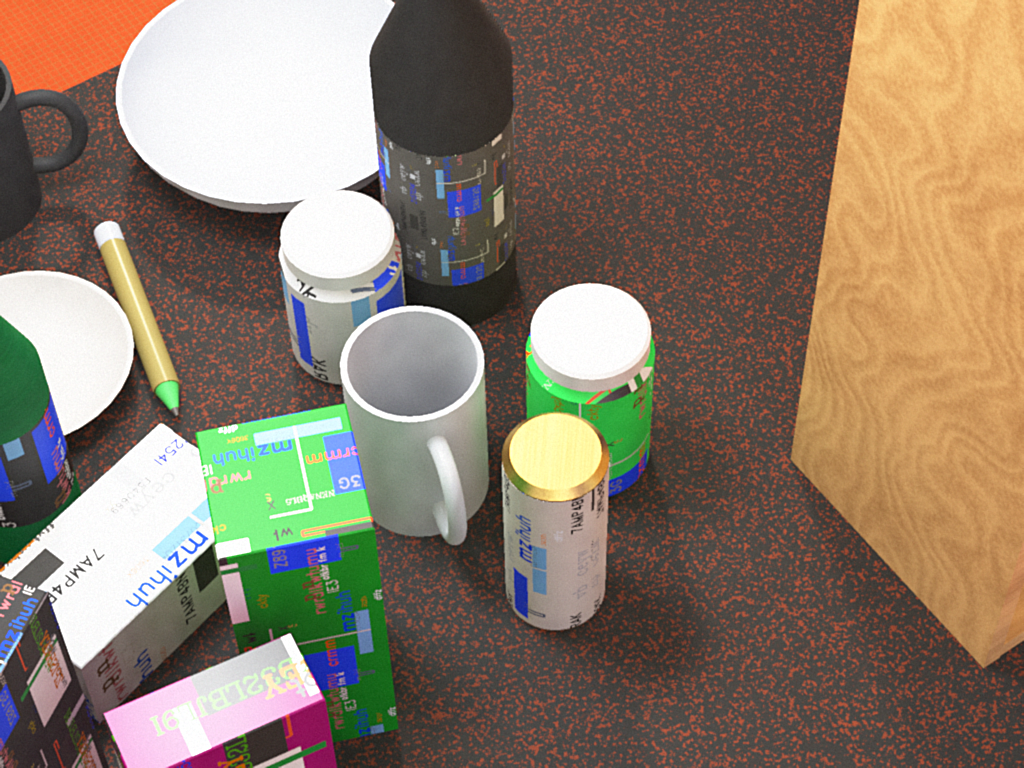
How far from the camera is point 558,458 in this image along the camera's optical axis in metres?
1.120

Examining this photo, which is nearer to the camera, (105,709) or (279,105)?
(105,709)

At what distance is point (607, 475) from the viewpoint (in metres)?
1.126

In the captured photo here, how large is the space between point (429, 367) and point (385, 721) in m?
0.197

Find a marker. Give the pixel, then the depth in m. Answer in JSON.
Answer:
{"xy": [138, 314], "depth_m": 1.326}

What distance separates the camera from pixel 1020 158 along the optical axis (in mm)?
945

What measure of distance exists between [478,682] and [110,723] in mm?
247

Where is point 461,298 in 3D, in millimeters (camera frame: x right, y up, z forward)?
(-29, 49, 1315)

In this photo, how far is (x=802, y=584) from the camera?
4.039 ft

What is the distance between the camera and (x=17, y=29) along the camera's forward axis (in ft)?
7.854

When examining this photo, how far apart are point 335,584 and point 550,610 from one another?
174 millimetres

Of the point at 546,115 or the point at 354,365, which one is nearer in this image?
the point at 354,365

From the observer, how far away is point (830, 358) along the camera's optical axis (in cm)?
117.8

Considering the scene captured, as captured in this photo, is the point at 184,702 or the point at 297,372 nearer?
the point at 184,702

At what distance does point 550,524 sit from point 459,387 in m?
0.146

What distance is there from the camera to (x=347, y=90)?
144.2 centimetres

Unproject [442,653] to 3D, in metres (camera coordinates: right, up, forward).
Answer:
(-0.037, -0.143, 1.210)

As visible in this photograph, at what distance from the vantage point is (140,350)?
1.315 meters
